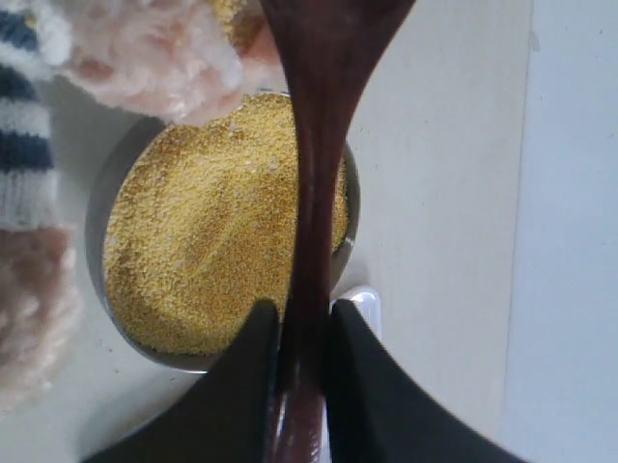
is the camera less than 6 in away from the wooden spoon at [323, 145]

Yes.

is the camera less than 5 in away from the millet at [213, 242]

No.

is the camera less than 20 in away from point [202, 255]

Yes.

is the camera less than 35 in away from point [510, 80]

Yes.

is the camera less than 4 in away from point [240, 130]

No.

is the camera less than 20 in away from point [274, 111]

Yes.

